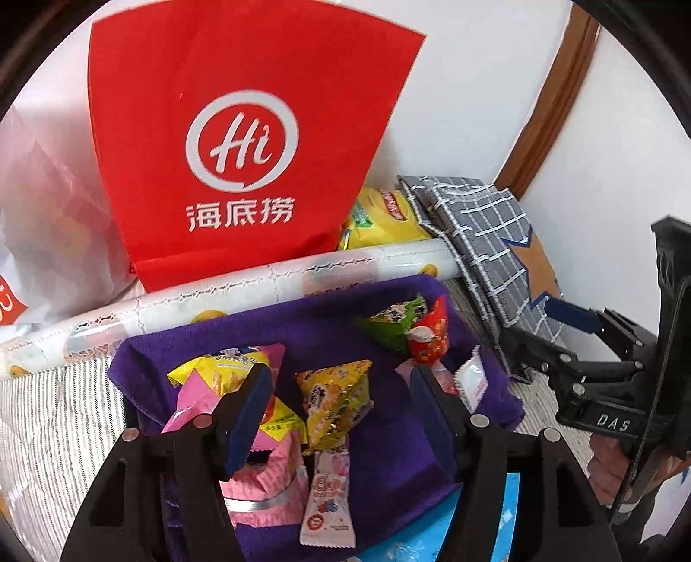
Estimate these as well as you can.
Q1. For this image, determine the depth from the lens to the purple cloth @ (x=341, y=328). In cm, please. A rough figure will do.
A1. 26 centimeters

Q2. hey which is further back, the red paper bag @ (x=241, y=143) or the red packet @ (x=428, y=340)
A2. the red packet

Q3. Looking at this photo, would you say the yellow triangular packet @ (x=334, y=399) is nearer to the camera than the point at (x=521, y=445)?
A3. no

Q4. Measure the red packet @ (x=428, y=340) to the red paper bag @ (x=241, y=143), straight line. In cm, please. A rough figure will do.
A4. 21 centimeters

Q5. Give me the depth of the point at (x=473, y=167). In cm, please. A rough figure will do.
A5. 44 centimeters

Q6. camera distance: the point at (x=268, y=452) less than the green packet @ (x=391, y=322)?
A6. yes

